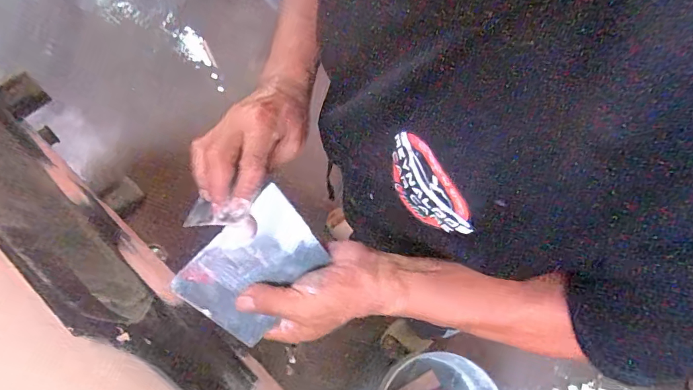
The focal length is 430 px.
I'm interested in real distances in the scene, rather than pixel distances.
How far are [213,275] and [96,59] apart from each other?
171.4 cm

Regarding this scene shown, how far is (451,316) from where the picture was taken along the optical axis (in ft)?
1.183

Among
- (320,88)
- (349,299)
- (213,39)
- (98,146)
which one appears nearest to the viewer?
(349,299)

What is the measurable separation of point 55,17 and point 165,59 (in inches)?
18.21

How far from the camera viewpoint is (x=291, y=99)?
1.335 feet

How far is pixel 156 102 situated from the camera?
1.774 metres

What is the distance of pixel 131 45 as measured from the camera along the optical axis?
1.758 m

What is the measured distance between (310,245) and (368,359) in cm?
110.2

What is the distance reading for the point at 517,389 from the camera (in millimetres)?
1277

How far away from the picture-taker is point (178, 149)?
1.754m

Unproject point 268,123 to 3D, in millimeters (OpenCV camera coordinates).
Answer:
(-69, -63, 380)

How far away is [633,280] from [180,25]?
6.241 feet

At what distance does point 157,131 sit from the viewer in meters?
1.749

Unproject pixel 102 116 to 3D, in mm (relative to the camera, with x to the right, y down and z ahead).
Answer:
(-929, -298, 1635)

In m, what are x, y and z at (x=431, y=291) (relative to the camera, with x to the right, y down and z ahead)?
(0.072, 0.082, 0.365)

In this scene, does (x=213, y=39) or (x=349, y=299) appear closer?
(x=349, y=299)

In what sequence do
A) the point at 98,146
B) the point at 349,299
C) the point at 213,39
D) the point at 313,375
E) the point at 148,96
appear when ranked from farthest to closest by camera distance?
the point at 213,39 > the point at 148,96 > the point at 98,146 > the point at 313,375 > the point at 349,299

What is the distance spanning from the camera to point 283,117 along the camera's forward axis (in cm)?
39.5

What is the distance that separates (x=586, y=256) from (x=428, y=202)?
112 millimetres

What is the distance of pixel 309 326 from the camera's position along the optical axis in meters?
0.352

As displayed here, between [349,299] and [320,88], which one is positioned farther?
[320,88]

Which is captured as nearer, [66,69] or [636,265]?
[636,265]

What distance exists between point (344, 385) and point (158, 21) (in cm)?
159.2
